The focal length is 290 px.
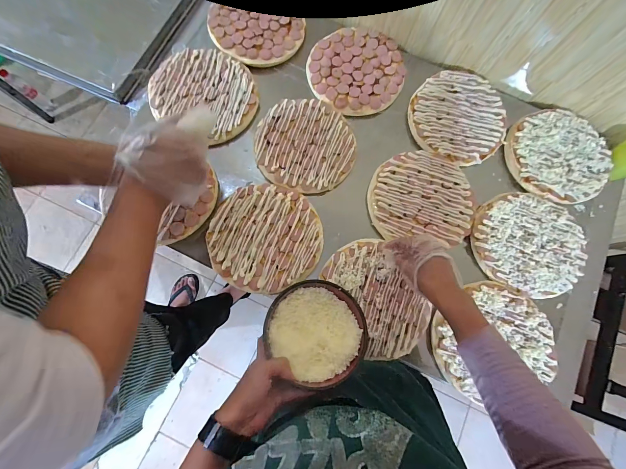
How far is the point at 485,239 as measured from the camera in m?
0.54

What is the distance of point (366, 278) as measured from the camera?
0.51 metres

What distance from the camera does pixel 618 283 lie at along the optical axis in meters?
0.89

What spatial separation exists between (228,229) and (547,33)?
2.134 feet

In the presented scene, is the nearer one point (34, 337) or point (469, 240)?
point (34, 337)

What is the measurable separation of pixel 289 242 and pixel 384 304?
0.20 metres

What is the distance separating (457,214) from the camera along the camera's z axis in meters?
0.55

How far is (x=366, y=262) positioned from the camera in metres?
0.52

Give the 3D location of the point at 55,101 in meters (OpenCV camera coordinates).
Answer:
(-1.283, -0.665, 1.442)

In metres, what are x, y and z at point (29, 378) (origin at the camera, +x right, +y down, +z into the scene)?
(-0.173, 0.087, 0.176)

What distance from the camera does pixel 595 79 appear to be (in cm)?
52.8

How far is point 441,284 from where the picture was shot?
15.07 inches

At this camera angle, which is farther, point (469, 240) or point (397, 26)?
point (397, 26)

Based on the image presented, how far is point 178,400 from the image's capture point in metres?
1.19

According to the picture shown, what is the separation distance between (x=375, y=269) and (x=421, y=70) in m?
0.51

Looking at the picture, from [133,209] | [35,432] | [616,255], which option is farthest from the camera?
[616,255]

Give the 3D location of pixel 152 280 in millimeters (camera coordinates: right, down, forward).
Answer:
(-702, 202, 1265)

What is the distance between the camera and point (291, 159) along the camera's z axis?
0.56 meters

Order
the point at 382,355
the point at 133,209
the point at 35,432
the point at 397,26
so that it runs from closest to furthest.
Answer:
the point at 35,432
the point at 133,209
the point at 382,355
the point at 397,26

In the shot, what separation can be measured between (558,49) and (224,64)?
2.048 ft

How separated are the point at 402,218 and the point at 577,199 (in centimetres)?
33.6

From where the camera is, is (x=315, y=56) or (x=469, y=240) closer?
(x=469, y=240)

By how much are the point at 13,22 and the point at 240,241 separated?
2.499ft
